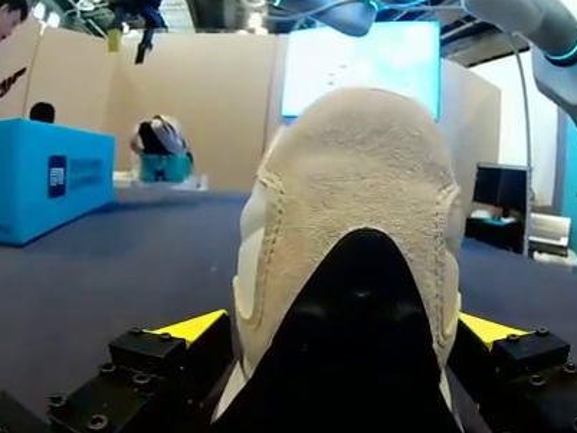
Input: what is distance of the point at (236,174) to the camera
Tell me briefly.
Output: 2.32 metres.
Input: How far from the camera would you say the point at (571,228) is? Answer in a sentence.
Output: The camera is 1.46 metres from the point at (571,228).
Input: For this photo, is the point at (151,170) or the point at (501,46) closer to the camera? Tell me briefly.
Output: Closer: the point at (151,170)
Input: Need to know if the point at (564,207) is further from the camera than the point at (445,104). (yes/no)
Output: No.
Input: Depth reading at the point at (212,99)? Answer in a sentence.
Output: The camera is 2.21 metres from the point at (212,99).
